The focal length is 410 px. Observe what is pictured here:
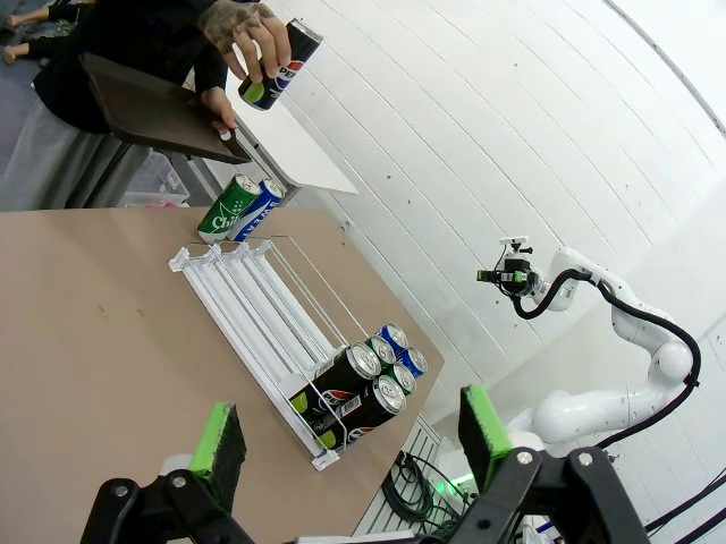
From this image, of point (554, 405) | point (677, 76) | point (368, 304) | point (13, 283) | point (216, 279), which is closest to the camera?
point (13, 283)

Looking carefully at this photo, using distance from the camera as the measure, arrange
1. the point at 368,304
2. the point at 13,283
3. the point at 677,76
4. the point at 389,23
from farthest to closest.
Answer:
the point at 389,23 → the point at 677,76 → the point at 368,304 → the point at 13,283

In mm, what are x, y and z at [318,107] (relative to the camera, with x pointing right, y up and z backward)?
(-251, 1017, -2319)

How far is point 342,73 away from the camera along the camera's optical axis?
225.2 cm

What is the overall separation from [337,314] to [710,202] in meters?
2.058

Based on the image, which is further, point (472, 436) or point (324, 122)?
point (324, 122)

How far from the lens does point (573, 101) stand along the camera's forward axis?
5.926ft

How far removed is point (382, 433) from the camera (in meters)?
0.709

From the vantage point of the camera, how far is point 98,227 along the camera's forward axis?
50.3 cm

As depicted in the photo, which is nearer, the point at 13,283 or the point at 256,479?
the point at 13,283

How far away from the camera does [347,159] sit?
7.460 feet

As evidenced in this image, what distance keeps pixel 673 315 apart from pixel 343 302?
1820 mm

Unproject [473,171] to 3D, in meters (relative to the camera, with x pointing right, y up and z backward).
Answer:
(0.590, 0.544, -2.033)

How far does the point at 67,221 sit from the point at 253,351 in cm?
33.5

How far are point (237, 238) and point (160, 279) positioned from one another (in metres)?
0.223

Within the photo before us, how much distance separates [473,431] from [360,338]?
770 mm

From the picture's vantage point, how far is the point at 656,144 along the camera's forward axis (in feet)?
5.439

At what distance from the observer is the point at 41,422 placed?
0.947 feet

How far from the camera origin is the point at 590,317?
73.42 inches

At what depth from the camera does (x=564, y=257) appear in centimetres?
100.1

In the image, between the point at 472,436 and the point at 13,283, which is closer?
the point at 472,436

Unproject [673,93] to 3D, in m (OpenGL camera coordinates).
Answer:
(1.688, 0.986, -1.582)

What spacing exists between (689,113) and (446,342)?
1.888 metres
